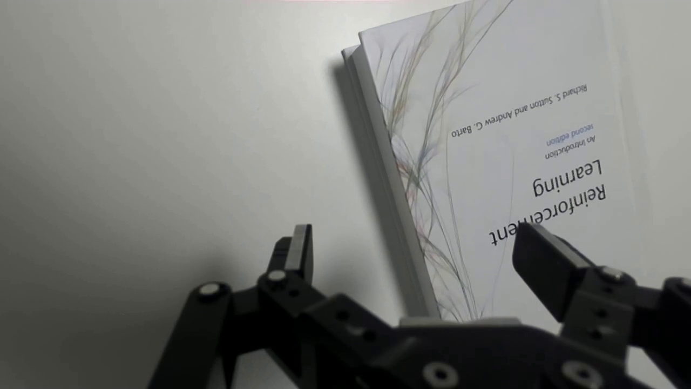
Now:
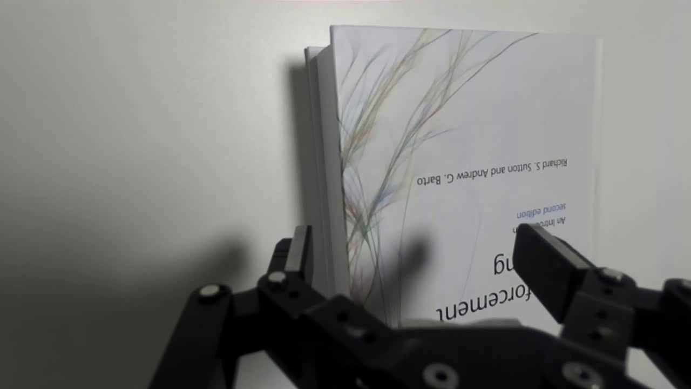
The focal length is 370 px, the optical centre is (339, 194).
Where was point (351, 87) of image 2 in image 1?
[383, 74]
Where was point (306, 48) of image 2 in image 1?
[343, 50]
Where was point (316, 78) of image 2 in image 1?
[355, 72]
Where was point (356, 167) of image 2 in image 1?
[400, 134]
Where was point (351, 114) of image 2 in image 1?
[388, 95]
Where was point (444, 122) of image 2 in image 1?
[464, 82]
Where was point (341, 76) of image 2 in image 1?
[375, 68]
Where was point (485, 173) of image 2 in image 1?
[509, 114]
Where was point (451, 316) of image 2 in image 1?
[503, 237]
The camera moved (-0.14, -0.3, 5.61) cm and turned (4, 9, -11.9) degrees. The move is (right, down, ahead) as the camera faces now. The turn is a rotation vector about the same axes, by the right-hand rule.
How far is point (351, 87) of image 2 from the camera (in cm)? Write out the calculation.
Match in image 1: (383, 74)
Lens distortion: small
With the camera's turn undone = (383, 74) rotated by (-4, -9, 11.9) degrees = (345, 108)
Disparity in y = 108 − 87 = 21 px
Pixels from centre = 108 − 194 = -86 px
Depth = (focal length × move down − pixels from centre × move ahead) ÷ disparity = (370 × (-0.3) − (-86) × 5.61) ÷ 21 = (-111 − (-482.46)) ÷ 21 = 371.46 ÷ 21 = 17.7 cm
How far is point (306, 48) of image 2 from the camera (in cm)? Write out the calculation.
Match in image 1: (343, 50)
Lens distortion: small
With the camera's turn undone = (343, 50) rotated by (-4, -9, 11.9) degrees = (312, 76)
Disparity in y = 76 − 48 = 28 px
Pixels from centre = 76 − 194 = -118 px
Depth = (focal length × move down − pixels from centre × move ahead) ÷ disparity = (370 × (-0.3) − (-118) × 5.61) ÷ 28 = (-111 − (-661.98)) ÷ 28 = 550.98 ÷ 28 = 19.7 cm
